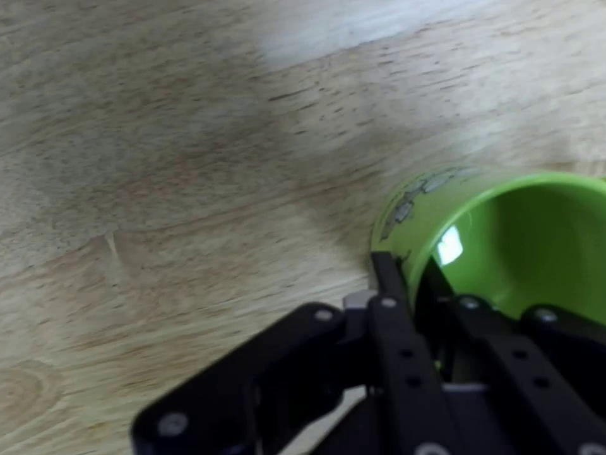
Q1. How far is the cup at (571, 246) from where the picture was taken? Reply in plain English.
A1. Close to 185 millimeters.

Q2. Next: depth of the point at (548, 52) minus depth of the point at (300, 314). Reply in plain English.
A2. Estimated 96 millimeters.

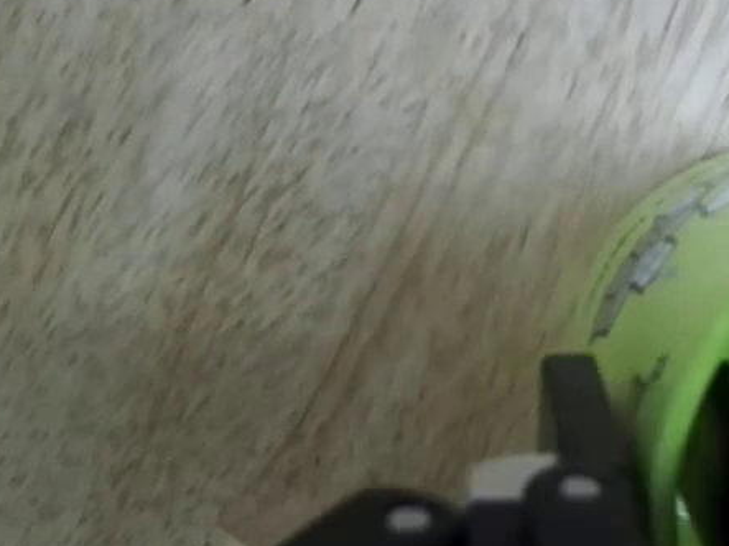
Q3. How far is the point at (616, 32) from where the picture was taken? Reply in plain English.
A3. Close to 226 millimeters.

